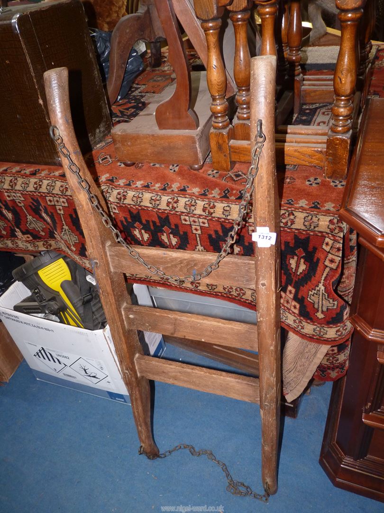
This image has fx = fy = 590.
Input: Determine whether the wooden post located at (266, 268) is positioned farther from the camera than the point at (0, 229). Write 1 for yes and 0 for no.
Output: 0
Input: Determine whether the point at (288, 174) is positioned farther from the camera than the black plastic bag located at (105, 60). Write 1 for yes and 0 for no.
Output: 0
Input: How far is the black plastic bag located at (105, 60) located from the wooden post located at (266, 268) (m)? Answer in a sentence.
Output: The 3D distance between the black plastic bag located at (105, 60) and the wooden post located at (266, 268) comes to 1.17 m.
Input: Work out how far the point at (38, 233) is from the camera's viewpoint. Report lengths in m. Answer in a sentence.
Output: Seen from the camera, the point at (38, 233) lies at a depth of 1.61 m.
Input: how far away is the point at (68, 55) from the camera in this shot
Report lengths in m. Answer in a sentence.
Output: From where the picture was taken, the point at (68, 55) is about 1.48 m away.
